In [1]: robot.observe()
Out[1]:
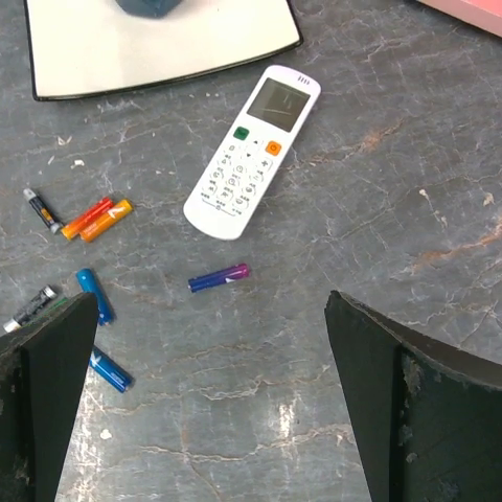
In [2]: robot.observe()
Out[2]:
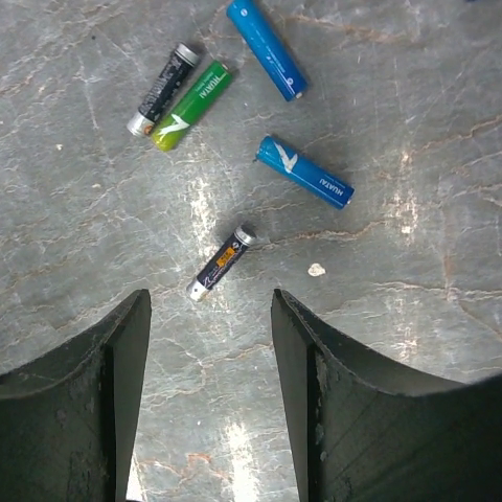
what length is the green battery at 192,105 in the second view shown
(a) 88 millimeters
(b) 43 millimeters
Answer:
b
